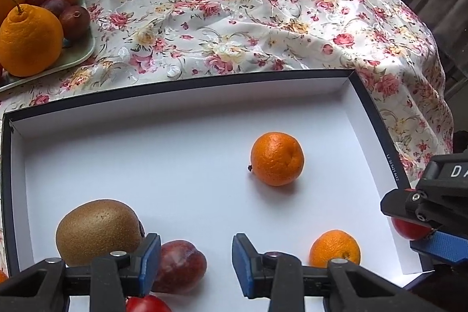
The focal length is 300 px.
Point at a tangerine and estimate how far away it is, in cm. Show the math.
Position in the image: (277, 156)
Edge pixels: (272, 185), (281, 132)
Apparent span = sqrt((281 - 272)**2 + (185 - 132)**2) = 54 px
Actual span ~ 4.1 cm
Distance from the camera = focal length * actual span / apparent span = 300 * 4.1 / 54 = 22.8 cm
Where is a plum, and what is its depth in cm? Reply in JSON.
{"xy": [184, 264], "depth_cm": 18.3}
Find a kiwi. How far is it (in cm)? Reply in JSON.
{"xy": [99, 227], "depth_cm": 16.8}
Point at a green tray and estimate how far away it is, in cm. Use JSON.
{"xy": [73, 56], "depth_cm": 26.7}
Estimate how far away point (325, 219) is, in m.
0.24
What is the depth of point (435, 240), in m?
0.15
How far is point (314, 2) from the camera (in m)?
0.34
